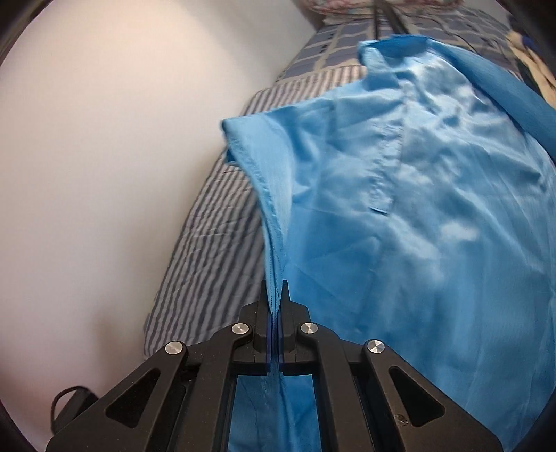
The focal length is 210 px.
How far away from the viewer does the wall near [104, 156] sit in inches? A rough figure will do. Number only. 13
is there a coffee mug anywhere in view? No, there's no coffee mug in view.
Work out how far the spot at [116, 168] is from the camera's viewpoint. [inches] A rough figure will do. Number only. 14
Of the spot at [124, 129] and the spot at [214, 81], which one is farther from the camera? spot at [214, 81]
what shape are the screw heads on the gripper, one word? Round
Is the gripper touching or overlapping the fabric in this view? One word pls Yes
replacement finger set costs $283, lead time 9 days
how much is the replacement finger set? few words $283 per set
